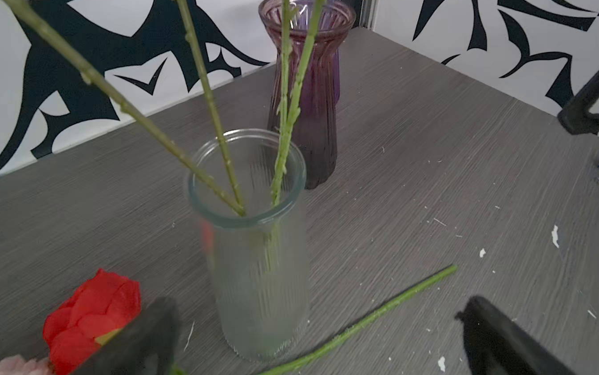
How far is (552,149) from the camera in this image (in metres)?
0.479

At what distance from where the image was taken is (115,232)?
14.81 inches

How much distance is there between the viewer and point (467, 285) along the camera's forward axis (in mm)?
342

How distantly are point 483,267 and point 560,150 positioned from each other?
0.294 metres

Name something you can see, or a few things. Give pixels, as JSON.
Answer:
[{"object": "dark purple vase", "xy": [307, 89]}, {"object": "clear ribbed glass vase", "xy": [255, 256]}]

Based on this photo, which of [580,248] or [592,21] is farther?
[592,21]

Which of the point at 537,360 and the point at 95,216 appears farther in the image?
the point at 95,216

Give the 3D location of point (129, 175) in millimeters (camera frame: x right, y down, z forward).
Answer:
(-234, -19, 430)

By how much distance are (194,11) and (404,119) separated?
16.18 inches

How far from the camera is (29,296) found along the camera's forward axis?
33.3cm

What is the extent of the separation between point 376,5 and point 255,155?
2.515 ft

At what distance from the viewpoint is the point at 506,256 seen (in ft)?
1.189

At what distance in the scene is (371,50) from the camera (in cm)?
67.9

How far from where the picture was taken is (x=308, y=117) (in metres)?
0.334

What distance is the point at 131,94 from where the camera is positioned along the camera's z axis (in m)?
0.506

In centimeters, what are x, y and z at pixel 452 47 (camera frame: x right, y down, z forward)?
(37.5, -32.0, 67.2)

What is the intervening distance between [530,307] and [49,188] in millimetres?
596

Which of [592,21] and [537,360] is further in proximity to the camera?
[592,21]
